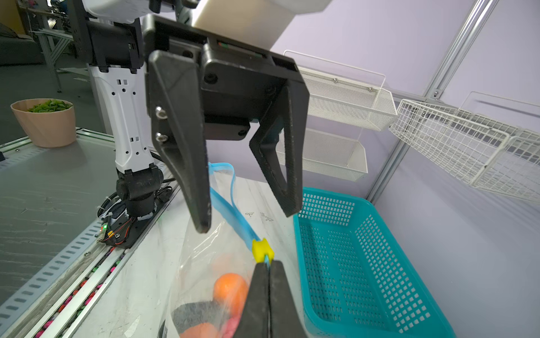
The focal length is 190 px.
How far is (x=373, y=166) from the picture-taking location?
740 millimetres

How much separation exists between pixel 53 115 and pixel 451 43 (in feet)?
4.039

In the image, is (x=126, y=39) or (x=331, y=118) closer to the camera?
(x=126, y=39)

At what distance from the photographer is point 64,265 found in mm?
374

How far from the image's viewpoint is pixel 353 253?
0.547m

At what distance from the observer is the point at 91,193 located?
0.530 m

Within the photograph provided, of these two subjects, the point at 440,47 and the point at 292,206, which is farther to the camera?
the point at 440,47

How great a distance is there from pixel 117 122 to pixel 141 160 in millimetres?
84

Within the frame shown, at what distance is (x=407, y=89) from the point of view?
1.985ft

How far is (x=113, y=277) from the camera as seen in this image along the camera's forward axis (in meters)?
0.377

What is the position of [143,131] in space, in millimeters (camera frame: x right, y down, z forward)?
(-262, -63, 404)

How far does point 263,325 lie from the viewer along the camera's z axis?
0.060 m

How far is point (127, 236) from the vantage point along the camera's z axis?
439 mm

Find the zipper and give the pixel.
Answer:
(233, 216)

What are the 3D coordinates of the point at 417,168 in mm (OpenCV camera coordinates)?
(492, 17, 617)

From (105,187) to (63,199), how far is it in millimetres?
87

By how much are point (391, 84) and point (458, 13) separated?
21.5 cm

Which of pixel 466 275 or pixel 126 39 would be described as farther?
pixel 466 275
